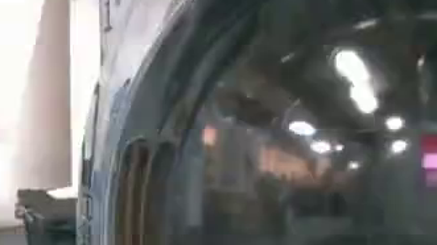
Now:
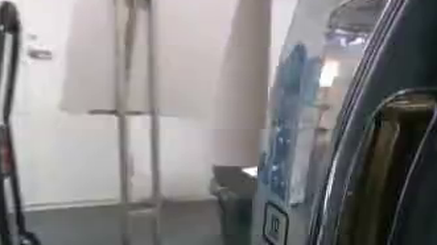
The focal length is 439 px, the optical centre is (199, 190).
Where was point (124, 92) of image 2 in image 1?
out of view
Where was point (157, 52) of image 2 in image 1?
out of view
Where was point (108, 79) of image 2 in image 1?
out of view
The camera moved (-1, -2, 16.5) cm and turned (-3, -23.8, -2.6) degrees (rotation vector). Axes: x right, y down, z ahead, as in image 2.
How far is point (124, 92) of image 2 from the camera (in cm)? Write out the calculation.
Same point in image 1: out of view, so can't triangulate
Depth by eye: about 145.7 cm
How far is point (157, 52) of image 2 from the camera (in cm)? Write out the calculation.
Same point in image 1: out of view, so can't triangulate
Depth by eye: about 151.2 cm
